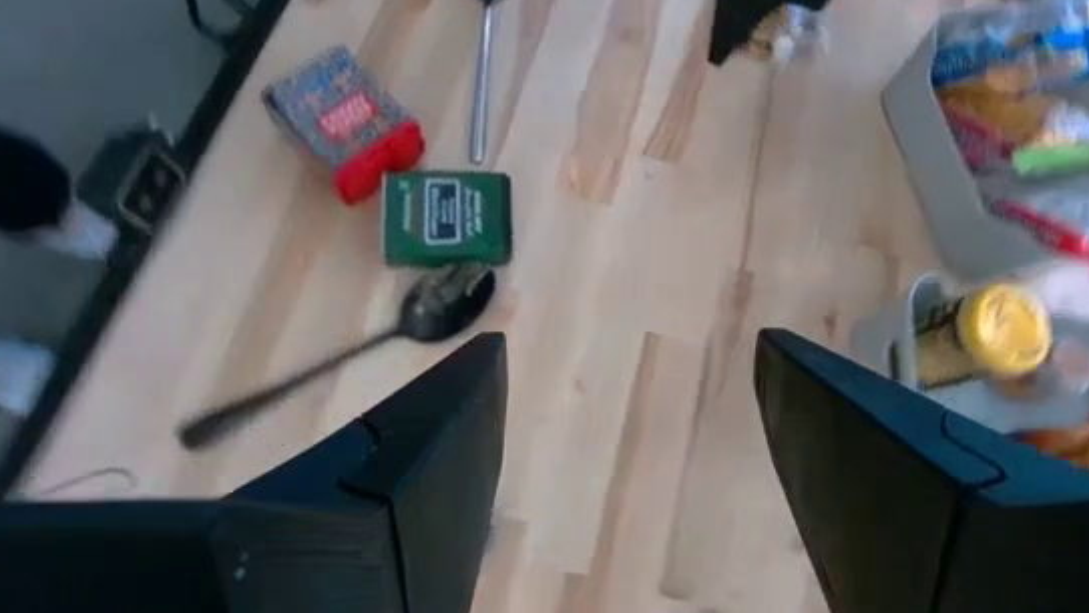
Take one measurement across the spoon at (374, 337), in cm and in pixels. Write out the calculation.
Physical span ~ 20.3 cm
Edge pixels: (180, 435), (494, 277)
Apparent span = sqrt((494 - 180)**2 + (435 - 277)**2) = 352 px
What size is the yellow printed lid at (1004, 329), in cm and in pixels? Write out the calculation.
Physical span ~ 5.0 cm
Edge pixels: (959, 329), (1049, 329)
Apparent span = 1049 - 959 = 90 px
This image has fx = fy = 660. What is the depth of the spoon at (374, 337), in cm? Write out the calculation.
Depth = focal length * physical span / apparent span = 660 * 20.3 / 352 = 38.1 cm
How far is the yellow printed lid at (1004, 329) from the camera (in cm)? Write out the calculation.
Depth = focal length * physical span / apparent span = 660 * 5.0 / 90 = 36.7 cm
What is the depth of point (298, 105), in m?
0.410
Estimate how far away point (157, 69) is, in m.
1.333
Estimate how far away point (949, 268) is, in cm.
49.1
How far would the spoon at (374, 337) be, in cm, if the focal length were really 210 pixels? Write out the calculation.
Depth = focal length * physical span / apparent span = 210 * 20.3 / 352 = 12.1 cm
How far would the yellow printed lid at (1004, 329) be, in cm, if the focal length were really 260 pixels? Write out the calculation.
Depth = focal length * physical span / apparent span = 260 * 5.0 / 90 = 14.4 cm
